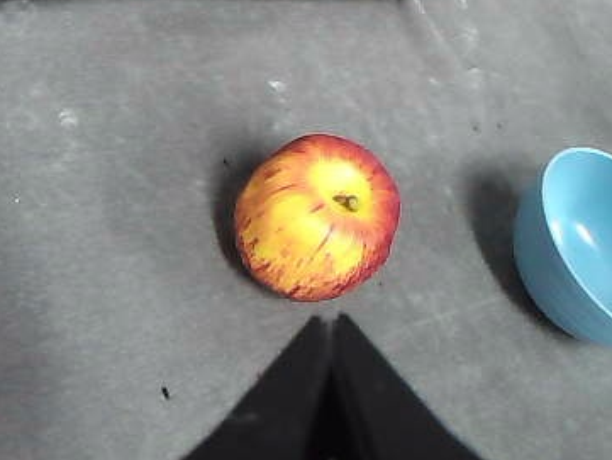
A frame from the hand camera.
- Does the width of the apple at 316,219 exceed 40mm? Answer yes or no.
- Yes
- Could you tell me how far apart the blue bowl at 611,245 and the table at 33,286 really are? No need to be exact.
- 346mm
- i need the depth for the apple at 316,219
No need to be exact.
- 331mm
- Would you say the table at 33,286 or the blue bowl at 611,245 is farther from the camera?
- The blue bowl
